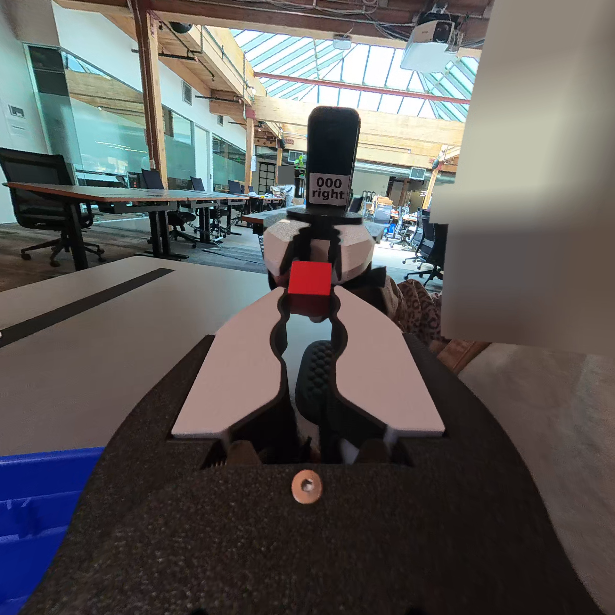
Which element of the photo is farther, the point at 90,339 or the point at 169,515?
the point at 90,339

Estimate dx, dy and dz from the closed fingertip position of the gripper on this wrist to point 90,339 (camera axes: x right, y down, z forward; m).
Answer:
(-0.340, 0.059, 0.260)

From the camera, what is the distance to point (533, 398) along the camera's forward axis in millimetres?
227

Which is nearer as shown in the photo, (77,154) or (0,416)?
(0,416)

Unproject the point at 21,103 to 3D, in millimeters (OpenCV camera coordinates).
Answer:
(-4140, -2948, 3737)

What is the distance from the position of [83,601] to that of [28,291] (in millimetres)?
729

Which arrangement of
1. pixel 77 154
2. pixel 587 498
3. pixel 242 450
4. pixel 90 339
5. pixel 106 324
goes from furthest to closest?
pixel 77 154 → pixel 106 324 → pixel 90 339 → pixel 587 498 → pixel 242 450

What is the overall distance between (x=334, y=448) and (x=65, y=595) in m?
0.269

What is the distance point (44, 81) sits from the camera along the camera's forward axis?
3.829 m

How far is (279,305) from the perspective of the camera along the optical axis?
11.2cm

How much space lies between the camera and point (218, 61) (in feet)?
15.640

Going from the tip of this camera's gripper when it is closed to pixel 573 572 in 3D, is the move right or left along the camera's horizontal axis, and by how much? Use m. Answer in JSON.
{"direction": "right", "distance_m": 0.044}

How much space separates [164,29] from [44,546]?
6425mm

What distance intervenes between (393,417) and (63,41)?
613.1cm

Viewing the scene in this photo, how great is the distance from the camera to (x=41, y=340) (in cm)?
38.8

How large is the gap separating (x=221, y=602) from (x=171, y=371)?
0.057 m

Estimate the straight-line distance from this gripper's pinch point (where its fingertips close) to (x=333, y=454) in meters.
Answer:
0.209

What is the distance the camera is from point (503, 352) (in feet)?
0.884

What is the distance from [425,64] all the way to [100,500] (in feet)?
14.660

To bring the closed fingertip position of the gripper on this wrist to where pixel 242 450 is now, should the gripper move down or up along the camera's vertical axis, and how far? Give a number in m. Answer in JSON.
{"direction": "down", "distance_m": 0.041}

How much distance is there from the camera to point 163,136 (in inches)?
156.84

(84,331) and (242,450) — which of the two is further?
(84,331)

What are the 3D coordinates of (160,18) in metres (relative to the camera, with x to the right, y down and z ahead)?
(-1.949, -3.850, 3.432)

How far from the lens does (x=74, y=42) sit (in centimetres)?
368.3

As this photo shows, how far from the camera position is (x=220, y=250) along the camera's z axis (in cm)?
405.7

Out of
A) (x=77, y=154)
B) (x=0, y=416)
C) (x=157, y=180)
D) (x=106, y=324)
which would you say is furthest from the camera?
(x=77, y=154)

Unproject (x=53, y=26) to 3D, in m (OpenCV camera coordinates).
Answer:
(-3.435, -3.798, 3.487)
